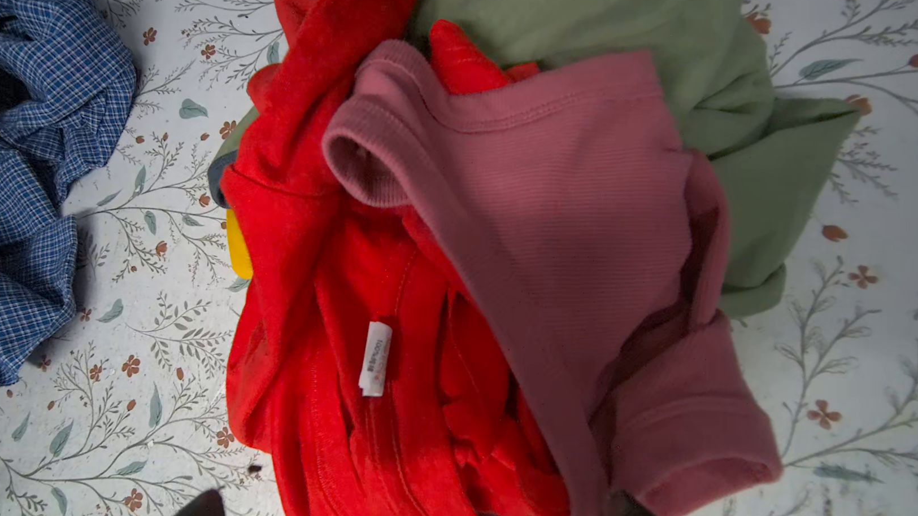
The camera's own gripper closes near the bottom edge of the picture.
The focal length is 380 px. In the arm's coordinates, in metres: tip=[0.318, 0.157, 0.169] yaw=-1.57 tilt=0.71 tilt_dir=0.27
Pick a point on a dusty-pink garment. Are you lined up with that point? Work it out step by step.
Dusty-pink garment: at (565, 199)
Going straight down, the gripper lands at: (445, 465)
Gap right in the image: about 0.050 m
Gap up in the image: about 0.094 m
Image right, in the arm's axes = (cos(yaw), sin(yaw)) = (cos(-1.57), sin(-1.57)) = (0.001, -1.000)
Image up, in the arm's axes = (-sin(yaw), cos(yaw)) = (1.000, 0.001)
Move = gap right * image right + gap up * image up = 0.050 * (0.001, -1.000) + 0.094 * (1.000, 0.001) = (0.094, -0.050) m
Target = tip + move = (0.318, 0.157) + (0.094, -0.050) = (0.412, 0.107) m
Length of the move = sqrt(0.094^2 + (-0.050)^2) = 0.106 m
Lined up (within 0.02 m)? 0.106 >= 0.02, so no
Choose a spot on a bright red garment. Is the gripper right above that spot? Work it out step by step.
Bright red garment: at (395, 467)
Going straight down, the gripper lands at: (445, 465)
Gap right in the image: about -0.018 m
Gap up in the image: about 0.000 m
Image right, in the arm's axes = (cos(yaw), sin(yaw)) = (cos(-1.57), sin(-1.57)) = (0.001, -1.000)
Image up, in the arm's axes = (-sin(yaw), cos(yaw)) = (1.000, 0.001)
Move = gap right * image right + gap up * image up = -0.018 * (0.001, -1.000) + 0.000 * (1.000, 0.001) = (0.000, 0.018) m
Target = tip + move = (0.318, 0.157) + (0.000, 0.018) = (0.318, 0.175) m
Length of the move = sqrt(0.000^2 + 0.018^2) = 0.018 m
Lined up (within 0.02 m)? 0.018 < 0.02, so yes
